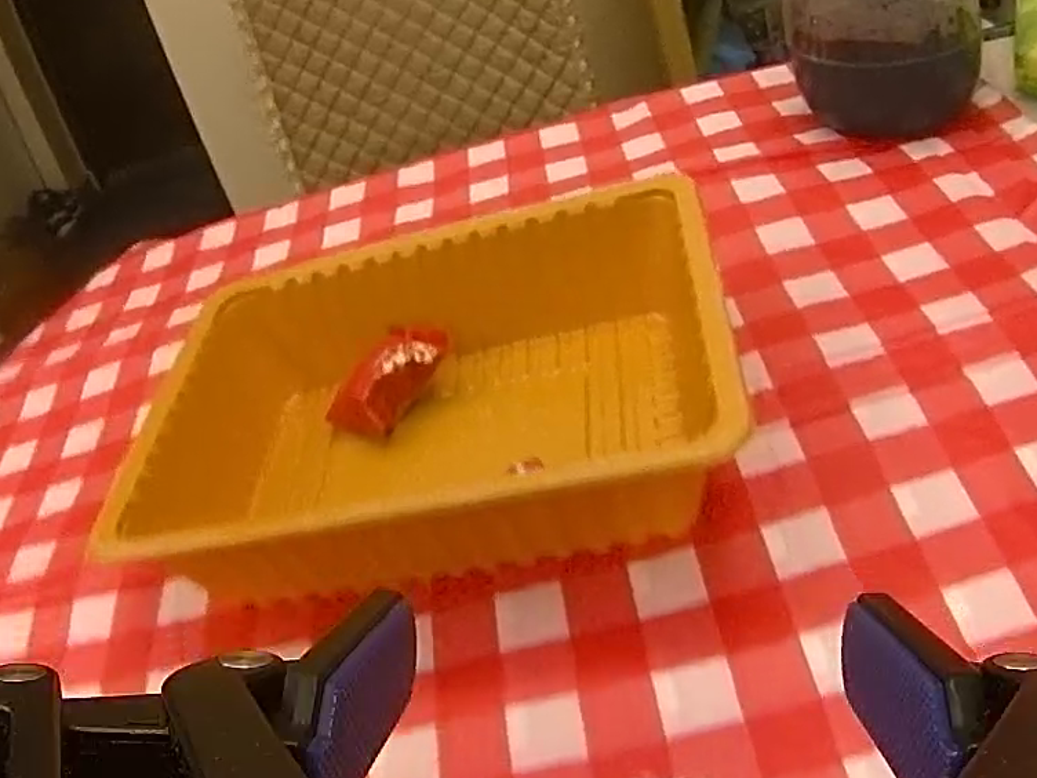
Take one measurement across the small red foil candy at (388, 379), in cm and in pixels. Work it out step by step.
Real span ≈ 6.5 cm
Opposite edges: (348, 430), (430, 328)
Apparent span = √((430 - 348)² + (430 - 328)²) = 131 px
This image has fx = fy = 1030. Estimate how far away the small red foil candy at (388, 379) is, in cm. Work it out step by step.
Depth = focal length × real span / apparent span = 1030 × 6.5 / 131 = 51.1 cm
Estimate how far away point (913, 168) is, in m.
0.594
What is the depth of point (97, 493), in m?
0.524
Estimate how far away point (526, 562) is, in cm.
41.2
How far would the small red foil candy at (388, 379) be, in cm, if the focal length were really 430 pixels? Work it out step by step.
Depth = focal length × real span / apparent span = 430 × 6.5 / 131 = 21.3 cm
